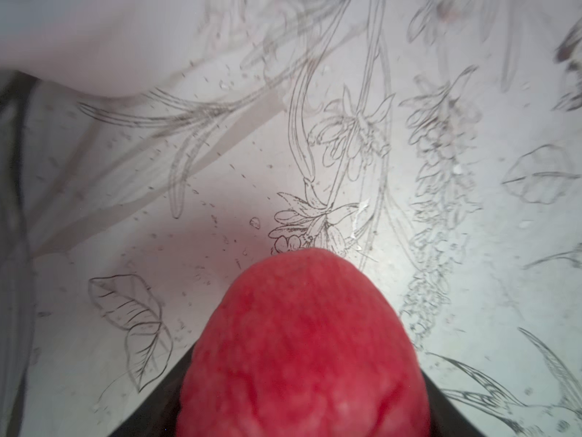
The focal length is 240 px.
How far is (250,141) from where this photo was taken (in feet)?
0.43

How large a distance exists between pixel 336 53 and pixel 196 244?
4.83 inches

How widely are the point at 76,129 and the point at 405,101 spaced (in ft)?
0.57

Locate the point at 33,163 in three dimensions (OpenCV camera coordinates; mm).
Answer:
(-130, -26, 127)

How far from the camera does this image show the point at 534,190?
14.4 cm

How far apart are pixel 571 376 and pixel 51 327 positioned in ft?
1.05

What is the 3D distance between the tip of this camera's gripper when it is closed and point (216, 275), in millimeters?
64

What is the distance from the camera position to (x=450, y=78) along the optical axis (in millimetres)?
134

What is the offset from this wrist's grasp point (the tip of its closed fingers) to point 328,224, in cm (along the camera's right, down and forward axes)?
(1.8, -4.6, 4.2)

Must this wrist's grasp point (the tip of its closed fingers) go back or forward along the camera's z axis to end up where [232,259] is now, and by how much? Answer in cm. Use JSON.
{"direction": "forward", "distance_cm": 4.2}

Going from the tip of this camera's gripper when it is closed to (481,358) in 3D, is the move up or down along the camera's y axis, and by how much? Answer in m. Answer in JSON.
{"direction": "down", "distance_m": 0.034}

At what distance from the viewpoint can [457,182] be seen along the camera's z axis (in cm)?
14.0

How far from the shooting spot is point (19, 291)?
13.3 centimetres

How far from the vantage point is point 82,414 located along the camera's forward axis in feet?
0.47

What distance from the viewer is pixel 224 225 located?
135mm

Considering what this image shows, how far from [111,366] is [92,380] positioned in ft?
0.04

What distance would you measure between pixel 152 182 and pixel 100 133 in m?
0.03

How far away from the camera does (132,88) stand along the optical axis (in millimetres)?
125

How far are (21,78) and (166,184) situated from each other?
0.267 ft

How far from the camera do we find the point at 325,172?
0.445 feet

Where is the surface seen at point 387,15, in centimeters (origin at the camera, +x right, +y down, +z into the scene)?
(5.2, -10.3, 12.9)

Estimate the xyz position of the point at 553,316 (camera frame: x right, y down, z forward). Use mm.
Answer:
(170, 59, 153)
